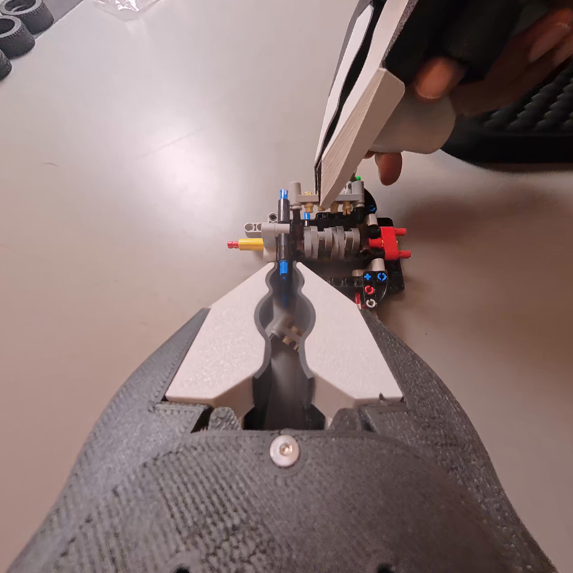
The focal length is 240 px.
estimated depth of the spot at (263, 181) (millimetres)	197
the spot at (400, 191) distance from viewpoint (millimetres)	195
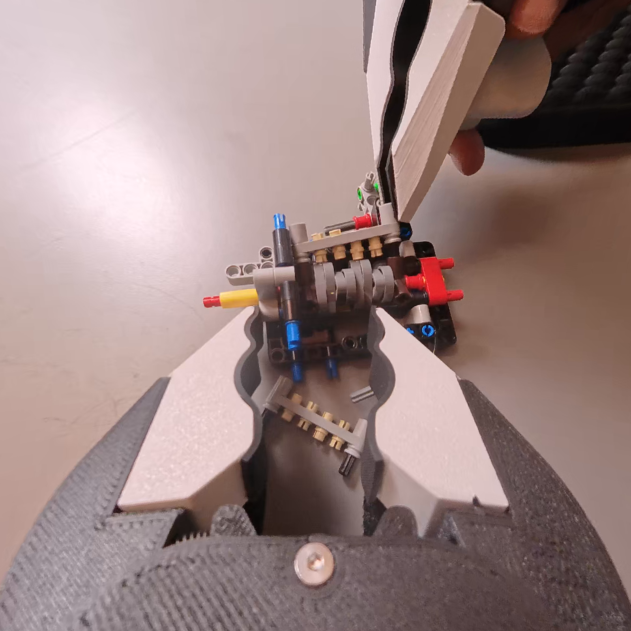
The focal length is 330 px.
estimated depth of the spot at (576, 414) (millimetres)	151
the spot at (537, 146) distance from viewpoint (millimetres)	219
